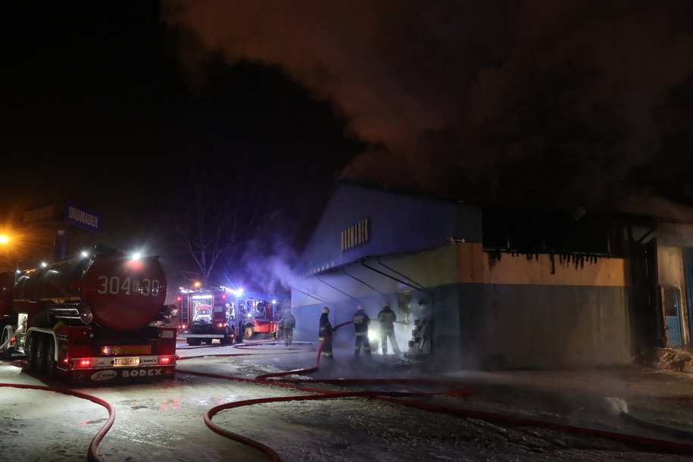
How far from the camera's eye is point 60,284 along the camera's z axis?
1022 cm

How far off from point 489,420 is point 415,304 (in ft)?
28.7

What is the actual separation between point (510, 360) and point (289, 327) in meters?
12.0

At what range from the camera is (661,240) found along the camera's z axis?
47.1 ft

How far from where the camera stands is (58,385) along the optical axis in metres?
9.51

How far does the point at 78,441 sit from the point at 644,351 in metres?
13.9

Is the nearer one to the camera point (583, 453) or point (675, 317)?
point (583, 453)

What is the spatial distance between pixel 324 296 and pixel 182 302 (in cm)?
691

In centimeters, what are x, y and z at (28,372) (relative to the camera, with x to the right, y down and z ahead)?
(-728, 323, 1152)

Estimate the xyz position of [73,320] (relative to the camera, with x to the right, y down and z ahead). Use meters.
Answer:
(-5.33, 1.75, 9.82)

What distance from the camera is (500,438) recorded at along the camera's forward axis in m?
5.68

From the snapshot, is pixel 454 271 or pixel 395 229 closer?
pixel 454 271

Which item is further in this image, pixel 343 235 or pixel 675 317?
pixel 343 235

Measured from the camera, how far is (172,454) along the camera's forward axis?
16.1 ft

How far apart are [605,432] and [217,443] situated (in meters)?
4.29

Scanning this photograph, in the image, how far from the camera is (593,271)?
45.2 ft

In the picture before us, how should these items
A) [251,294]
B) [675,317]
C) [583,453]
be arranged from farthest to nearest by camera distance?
[251,294]
[675,317]
[583,453]

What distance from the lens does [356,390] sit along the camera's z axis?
8.97 metres

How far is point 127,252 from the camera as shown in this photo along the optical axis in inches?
394

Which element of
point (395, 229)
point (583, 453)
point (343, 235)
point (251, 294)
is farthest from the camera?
point (251, 294)

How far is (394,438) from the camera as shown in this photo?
18.5ft

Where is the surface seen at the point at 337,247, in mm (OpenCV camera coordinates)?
(-414, 741, 22938)

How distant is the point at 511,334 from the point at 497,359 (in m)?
0.77
